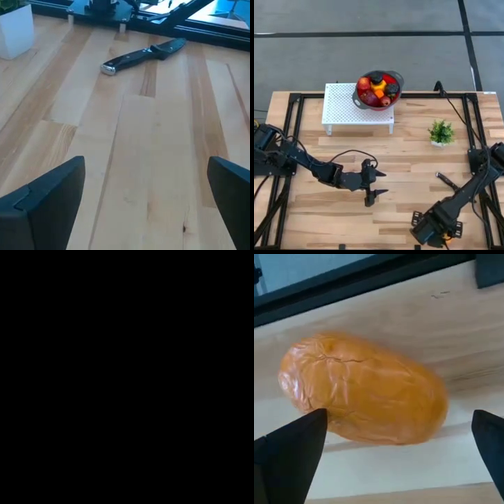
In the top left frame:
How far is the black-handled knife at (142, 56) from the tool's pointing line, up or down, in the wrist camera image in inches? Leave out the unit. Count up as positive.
+1.5
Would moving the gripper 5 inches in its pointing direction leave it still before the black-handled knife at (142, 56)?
yes
